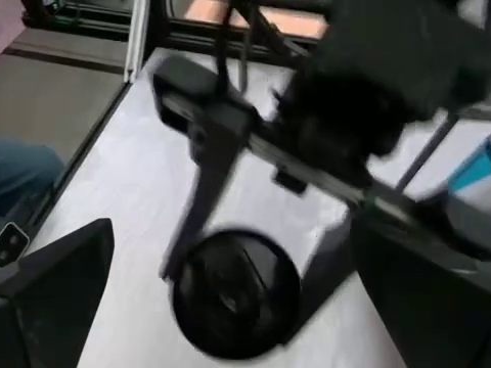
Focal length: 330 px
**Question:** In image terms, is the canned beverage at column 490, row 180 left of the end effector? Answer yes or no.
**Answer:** no

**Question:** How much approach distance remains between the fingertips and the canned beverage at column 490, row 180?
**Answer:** About 4.4 in, forward only.

